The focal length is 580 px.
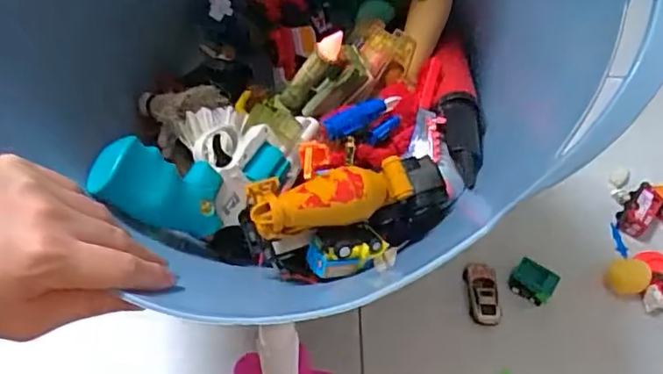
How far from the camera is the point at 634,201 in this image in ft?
2.293

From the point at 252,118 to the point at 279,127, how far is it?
0.038 m

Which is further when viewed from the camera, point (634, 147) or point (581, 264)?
point (634, 147)

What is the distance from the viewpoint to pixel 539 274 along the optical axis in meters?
0.621

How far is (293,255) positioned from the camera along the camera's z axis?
42.7 centimetres

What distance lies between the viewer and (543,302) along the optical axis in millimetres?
619

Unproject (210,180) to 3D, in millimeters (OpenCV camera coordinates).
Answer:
(-94, -5, 454)

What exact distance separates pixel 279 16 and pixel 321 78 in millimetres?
122

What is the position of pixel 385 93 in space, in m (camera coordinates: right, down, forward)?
(0.051, -0.089, 0.553)

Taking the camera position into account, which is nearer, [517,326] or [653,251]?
[517,326]

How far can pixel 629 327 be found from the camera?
0.619 metres

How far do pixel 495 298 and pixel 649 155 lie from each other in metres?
0.361

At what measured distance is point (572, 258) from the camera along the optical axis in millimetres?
660

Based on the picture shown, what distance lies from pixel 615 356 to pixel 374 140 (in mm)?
337

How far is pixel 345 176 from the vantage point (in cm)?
39.7

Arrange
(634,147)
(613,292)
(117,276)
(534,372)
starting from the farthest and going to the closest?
(634,147) → (613,292) → (534,372) → (117,276)

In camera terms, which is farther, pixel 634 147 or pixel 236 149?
pixel 634 147

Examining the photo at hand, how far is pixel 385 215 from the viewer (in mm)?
445

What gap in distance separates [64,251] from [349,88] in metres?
0.339

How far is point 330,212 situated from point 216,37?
340 mm

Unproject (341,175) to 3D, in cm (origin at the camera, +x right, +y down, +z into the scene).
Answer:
(0.7, -0.8, 39.8)

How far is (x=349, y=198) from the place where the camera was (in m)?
0.390

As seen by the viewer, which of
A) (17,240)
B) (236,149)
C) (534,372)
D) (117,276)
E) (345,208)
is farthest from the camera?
(534,372)
